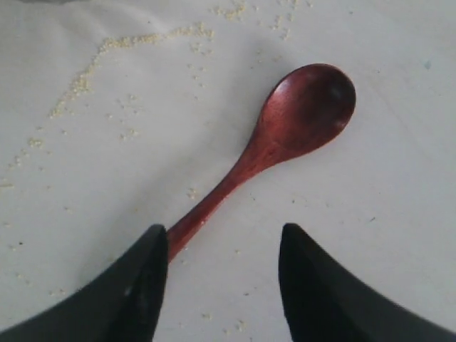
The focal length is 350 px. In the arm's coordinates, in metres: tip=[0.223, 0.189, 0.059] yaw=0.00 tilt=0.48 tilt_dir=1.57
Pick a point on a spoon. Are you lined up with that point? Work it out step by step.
Spoon: pixel (309, 107)
Spot straight below the gripper: (222, 230)
Gap right in the image: about 0.046 m
Gap up in the image: about 0.068 m
Image right, in the arm's axes = (cos(yaw), sin(yaw)) = (cos(0.00), sin(0.00)) = (1.000, 0.000)
Image up, in the arm's axes = (-sin(yaw), cos(yaw)) = (0.000, 1.000)
Move = gap right * image right + gap up * image up = 0.046 * (1.000, 0.000) + 0.068 * (0.000, 1.000) = (0.046, 0.068) m
Target = tip + move = (0.223, 0.189) + (0.046, 0.068) = (0.269, 0.257) m
Length of the move = sqrt(0.046^2 + 0.068^2) = 0.082 m
Lined up (within 0.02 m)? 0.082 >= 0.02, so no
